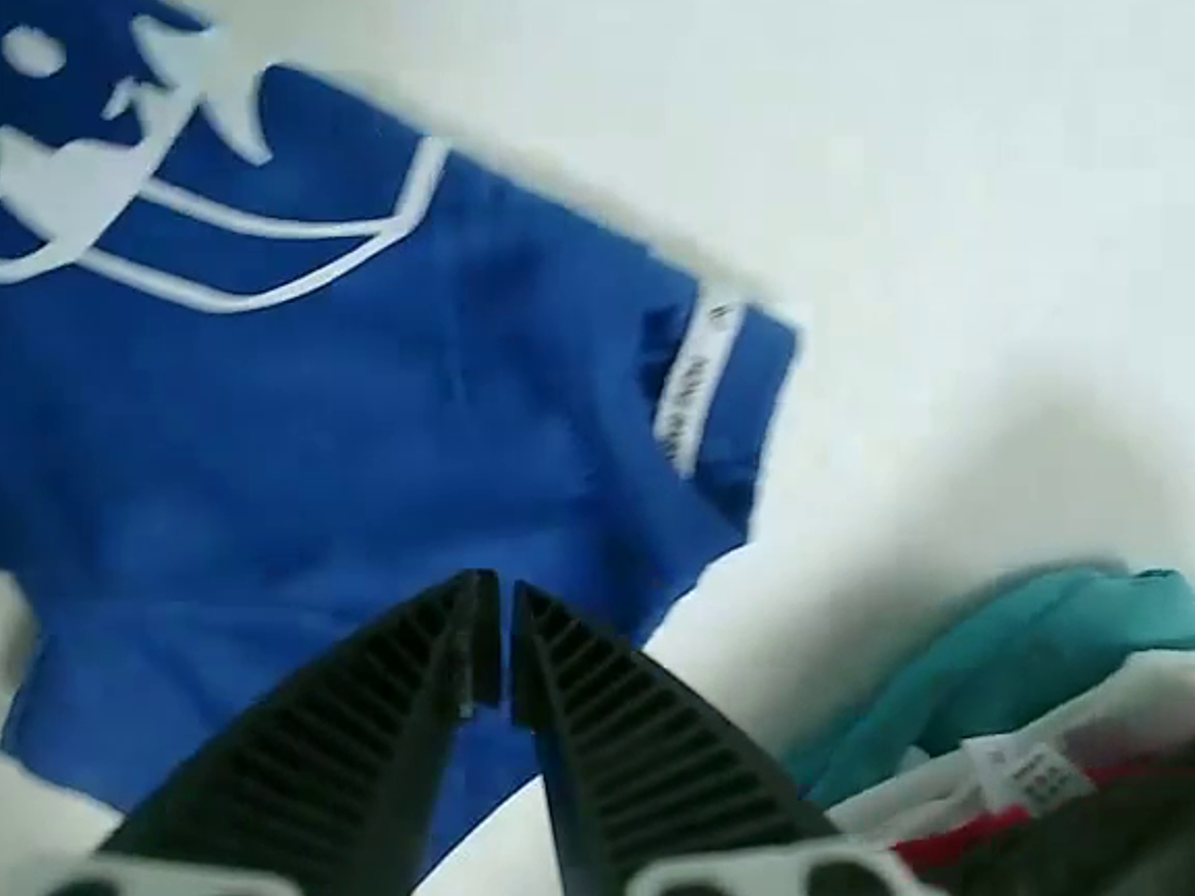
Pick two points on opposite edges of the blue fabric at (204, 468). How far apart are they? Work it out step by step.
Real span ≈ 18.7 cm
Edges: (49, 779), (381, 115)
Span in pixels = √((381 − 49)² + (779 − 115)²) = 742 px
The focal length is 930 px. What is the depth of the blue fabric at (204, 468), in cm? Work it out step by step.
Depth = focal length × real span ÷ span in pixels = 930 × 18.7 ÷ 742 = 23.4 cm
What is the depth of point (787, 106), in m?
0.221
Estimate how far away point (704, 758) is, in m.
0.096
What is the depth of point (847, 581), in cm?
25.1
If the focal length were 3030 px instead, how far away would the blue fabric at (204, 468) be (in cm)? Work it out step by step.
Depth = focal length × real span ÷ span in pixels = 3030 × 18.7 ÷ 742 = 76.4 cm
